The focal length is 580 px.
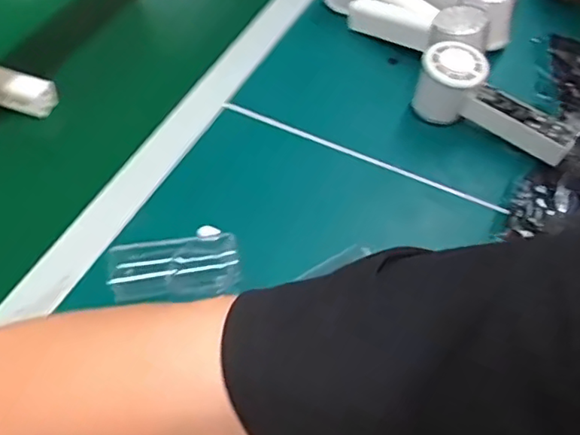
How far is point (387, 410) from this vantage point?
0.222m

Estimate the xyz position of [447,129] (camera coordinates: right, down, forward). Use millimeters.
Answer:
(156, -88, 580)

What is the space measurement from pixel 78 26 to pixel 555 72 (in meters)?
1.133

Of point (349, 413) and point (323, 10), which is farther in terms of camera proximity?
point (323, 10)

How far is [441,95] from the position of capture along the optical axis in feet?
1.807

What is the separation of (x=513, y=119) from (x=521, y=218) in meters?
0.095

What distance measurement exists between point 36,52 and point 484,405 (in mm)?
1415

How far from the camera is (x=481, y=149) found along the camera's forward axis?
56.8cm

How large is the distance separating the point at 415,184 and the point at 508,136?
10.0 cm

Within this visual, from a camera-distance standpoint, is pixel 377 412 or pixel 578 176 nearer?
pixel 377 412

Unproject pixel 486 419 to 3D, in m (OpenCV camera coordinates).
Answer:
(0.071, 0.073, 0.213)

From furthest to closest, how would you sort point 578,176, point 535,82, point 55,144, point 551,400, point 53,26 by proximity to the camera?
point 53,26
point 55,144
point 535,82
point 578,176
point 551,400

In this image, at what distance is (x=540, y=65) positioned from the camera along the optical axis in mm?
636

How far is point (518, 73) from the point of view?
62.0 centimetres

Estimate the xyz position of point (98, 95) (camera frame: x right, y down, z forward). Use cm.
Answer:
(-50.9, -32.2, 149.9)

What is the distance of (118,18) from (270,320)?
1.326m

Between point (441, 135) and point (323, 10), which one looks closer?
point (441, 135)

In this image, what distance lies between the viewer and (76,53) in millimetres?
1416

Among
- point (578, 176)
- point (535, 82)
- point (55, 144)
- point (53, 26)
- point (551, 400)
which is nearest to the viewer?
point (551, 400)

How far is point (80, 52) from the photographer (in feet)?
4.654

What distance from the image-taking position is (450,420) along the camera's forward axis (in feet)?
0.709

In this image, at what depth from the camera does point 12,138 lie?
662 mm

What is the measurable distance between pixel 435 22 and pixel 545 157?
17.3cm
